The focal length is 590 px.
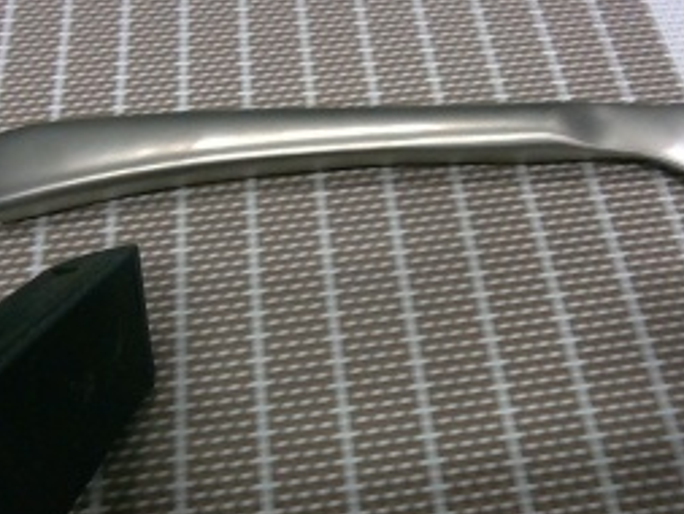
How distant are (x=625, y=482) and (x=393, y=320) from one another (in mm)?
44

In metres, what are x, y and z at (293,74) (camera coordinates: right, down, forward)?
(-0.010, -0.038, 0.122)

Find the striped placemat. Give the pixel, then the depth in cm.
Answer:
(377, 401), 9.5 cm

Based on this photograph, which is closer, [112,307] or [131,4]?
[112,307]

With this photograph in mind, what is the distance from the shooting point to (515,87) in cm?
11.8

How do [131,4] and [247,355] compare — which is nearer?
[247,355]

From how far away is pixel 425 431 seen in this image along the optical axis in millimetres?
92

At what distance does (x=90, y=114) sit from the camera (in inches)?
4.74

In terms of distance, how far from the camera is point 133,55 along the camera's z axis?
126 millimetres

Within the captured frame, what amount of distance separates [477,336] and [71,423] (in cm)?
6.1

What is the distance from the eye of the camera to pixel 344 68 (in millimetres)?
122

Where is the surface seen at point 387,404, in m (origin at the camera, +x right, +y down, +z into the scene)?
(0.008, 0.024, 0.094)

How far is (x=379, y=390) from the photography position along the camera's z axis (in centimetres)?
9.5

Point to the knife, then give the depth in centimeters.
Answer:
(458, 152), 10.8 centimeters

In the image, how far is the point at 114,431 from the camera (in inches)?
3.05

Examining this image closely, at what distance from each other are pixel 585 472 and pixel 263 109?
8.4cm

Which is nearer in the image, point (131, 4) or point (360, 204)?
point (360, 204)

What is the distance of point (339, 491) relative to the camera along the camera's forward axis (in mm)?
90

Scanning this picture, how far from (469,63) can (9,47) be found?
97mm
